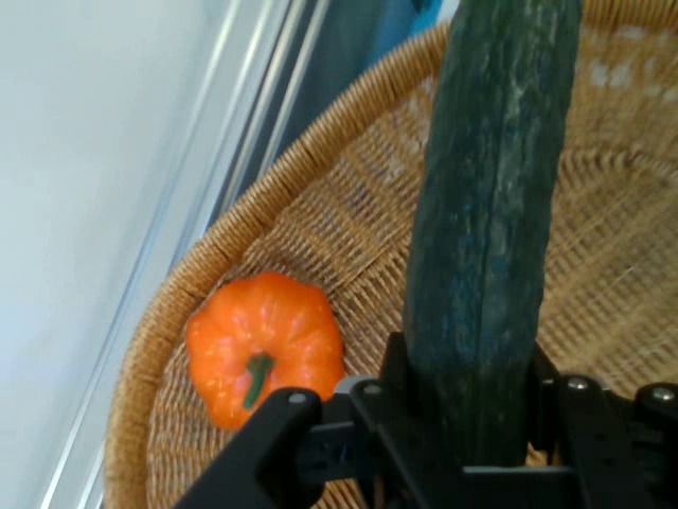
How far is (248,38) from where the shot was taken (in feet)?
1.579

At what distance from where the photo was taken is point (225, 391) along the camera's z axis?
0.306m

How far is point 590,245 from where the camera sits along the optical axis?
1.016 feet

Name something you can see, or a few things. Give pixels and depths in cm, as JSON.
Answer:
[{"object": "small orange pumpkin", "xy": [265, 345], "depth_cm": 30.9}, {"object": "basket", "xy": [371, 191], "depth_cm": 33.9}, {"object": "cucumber", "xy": [493, 211], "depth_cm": 13.9}]

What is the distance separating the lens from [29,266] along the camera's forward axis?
1.420ft

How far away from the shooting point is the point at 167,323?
32.8cm

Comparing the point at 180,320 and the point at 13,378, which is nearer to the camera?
the point at 180,320

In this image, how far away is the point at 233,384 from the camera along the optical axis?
0.306 meters

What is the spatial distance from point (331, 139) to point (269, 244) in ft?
0.212

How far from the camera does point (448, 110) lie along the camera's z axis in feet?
0.484

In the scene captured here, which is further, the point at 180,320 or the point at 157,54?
the point at 157,54

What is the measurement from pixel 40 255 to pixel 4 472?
0.150 m

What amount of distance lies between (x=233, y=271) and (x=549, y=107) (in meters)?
0.224

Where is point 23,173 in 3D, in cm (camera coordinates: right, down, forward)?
(-20.6, -5.3, 42.2)

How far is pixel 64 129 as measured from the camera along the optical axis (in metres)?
0.440

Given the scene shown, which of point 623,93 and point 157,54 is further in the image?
point 157,54

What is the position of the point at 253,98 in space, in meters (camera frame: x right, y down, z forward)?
(-0.063, -0.113, 0.468)

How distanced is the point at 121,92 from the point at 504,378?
404 mm
